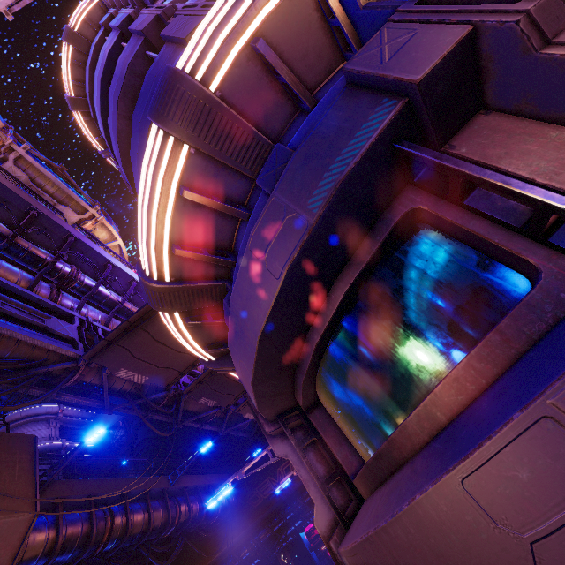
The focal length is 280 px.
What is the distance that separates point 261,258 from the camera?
2.72 m

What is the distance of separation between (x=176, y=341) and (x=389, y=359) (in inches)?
367

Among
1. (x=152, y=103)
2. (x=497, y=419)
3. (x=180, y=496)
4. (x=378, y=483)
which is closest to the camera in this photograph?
(x=497, y=419)

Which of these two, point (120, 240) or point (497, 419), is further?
point (120, 240)

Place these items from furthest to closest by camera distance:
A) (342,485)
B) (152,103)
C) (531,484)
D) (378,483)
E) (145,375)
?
(145,375) → (342,485) → (152,103) → (378,483) → (531,484)

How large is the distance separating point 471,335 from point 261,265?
5.93ft

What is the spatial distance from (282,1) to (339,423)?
15.3 feet

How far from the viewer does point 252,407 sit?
15.5 ft

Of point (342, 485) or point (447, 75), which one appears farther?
point (342, 485)

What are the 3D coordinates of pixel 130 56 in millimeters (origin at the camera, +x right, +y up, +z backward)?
(-3750, 5555, -6957)

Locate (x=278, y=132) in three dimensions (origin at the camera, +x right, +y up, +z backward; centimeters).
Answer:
(-4, 169, -320)

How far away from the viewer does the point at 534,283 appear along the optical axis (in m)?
1.88

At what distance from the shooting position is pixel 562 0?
1.74 metres

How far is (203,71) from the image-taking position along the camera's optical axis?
275 centimetres

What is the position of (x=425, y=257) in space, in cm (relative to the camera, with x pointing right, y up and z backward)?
(121, 21, -240)

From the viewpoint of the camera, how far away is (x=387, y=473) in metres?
2.51

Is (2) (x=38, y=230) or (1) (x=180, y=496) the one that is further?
(1) (x=180, y=496)

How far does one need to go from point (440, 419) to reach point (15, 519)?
12.6 metres

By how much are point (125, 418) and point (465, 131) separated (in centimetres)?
4181

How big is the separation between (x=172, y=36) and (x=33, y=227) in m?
9.53

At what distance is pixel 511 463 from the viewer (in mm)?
1317

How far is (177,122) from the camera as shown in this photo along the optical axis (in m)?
2.81

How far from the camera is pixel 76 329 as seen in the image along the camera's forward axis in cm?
1089
